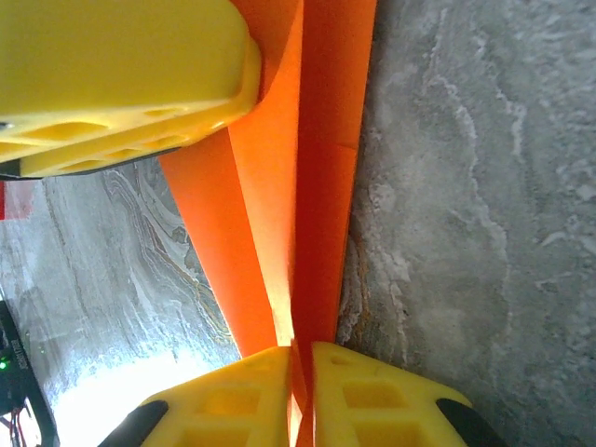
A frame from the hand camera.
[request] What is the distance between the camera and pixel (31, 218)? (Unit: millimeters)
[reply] Depth: 298 mm.
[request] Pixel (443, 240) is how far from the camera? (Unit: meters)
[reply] Approximately 0.071 m.
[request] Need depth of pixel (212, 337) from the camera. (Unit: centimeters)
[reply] I'd estimate 13.0 cm.
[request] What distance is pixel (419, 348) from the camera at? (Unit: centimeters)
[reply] Approximately 7.7 cm.
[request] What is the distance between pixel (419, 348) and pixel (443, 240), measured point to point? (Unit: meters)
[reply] Estimated: 0.024 m.
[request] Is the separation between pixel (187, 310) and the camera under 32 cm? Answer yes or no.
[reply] Yes
